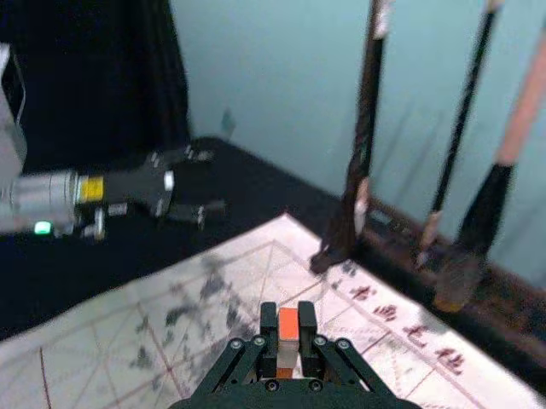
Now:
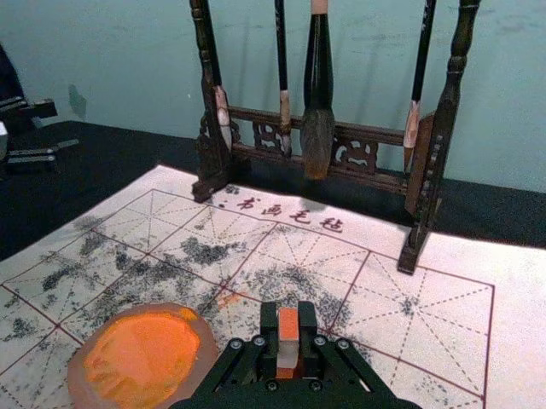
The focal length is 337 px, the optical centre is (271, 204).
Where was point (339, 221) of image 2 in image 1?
[459, 358]
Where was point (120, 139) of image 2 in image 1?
[256, 170]
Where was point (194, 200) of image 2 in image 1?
[310, 269]
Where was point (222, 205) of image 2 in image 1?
[335, 286]
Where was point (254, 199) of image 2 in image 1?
[370, 290]
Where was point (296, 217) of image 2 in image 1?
[410, 333]
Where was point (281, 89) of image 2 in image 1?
[434, 208]
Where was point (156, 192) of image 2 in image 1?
[276, 246]
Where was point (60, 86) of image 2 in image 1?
[217, 105]
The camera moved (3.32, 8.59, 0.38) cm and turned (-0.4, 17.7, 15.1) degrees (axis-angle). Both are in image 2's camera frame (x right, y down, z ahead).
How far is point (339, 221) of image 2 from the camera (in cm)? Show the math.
Same point in image 1: (459, 358)
Lens distortion: small
Without the rotation = (459, 358) rotated by (0.4, -17.7, -15.1) degrees = (368, 302)
Shift in y = 302 - 221 = 81 px
Pixels from centre = 302 - 204 = 98 px
Depth = (focal length · move down - pixels from centre · move ahead) / shift = (337 · 8.59 - 98 · 0.38) / 81 = (2894.83 - 37.24) / 81 = 2857.59 / 81 = 35.3 cm
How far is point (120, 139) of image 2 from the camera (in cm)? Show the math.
Same point in image 1: (256, 170)
Lens distortion: small
Without the rotation = (256, 170) rotated by (0.4, -17.7, -15.1) degrees = (138, 185)
Shift in y = 185 - 139 = 46 px
Pixels from centre = 185 - 204 = -19 px
Depth = (focal length · move down - pixels from centre · move ahead) / shift = (337 · 8.59 - (-19) · 0.38) / 46 = (2894.83 - (-7.22)) / 46 = 2902.05 / 46 = 63.1 cm
